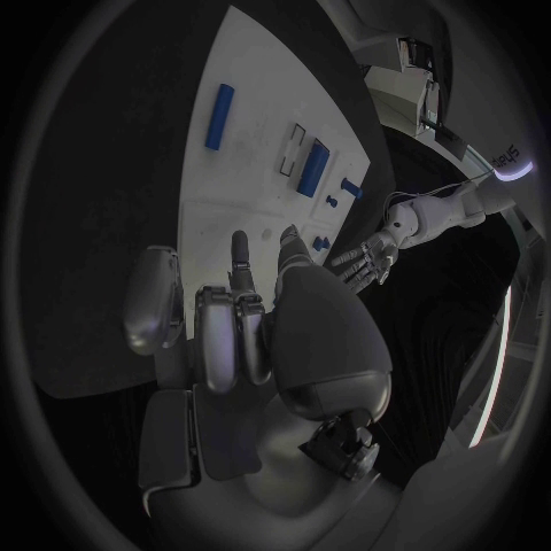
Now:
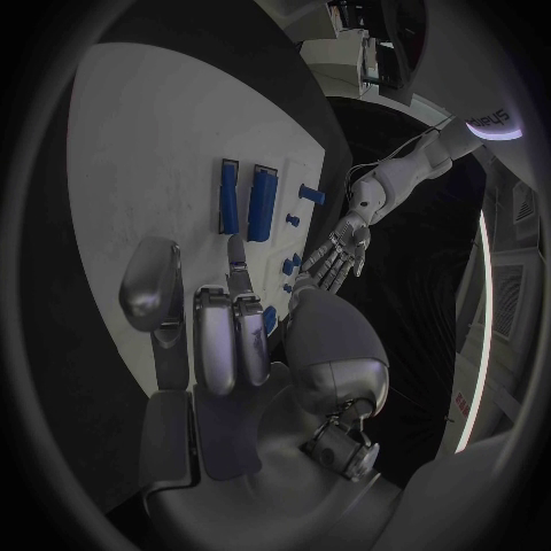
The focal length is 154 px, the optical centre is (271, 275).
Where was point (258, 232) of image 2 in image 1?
[306, 188]
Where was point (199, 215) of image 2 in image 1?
[270, 152]
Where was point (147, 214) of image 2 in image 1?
[239, 129]
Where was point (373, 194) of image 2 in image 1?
[407, 219]
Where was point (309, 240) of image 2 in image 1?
[342, 235]
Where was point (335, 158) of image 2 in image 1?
[378, 176]
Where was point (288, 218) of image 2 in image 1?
[328, 199]
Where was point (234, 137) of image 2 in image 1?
[306, 114]
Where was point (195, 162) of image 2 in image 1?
[278, 117]
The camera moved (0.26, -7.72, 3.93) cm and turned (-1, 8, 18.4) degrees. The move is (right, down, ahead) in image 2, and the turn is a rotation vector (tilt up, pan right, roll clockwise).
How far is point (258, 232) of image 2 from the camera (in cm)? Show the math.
Match in image 1: (306, 188)
Lens distortion: too large to triangulate
Depth by eye ≈ 17.9 cm
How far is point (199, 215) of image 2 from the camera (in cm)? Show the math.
Match in image 1: (270, 152)
Lens distortion: too large to triangulate
Depth by eye ≈ 13.8 cm
